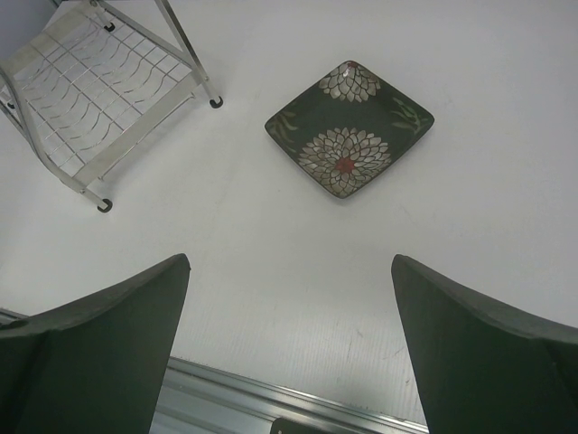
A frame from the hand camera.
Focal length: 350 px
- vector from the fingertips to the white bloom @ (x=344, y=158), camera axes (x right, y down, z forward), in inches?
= 3.2, -4.4, 14.8
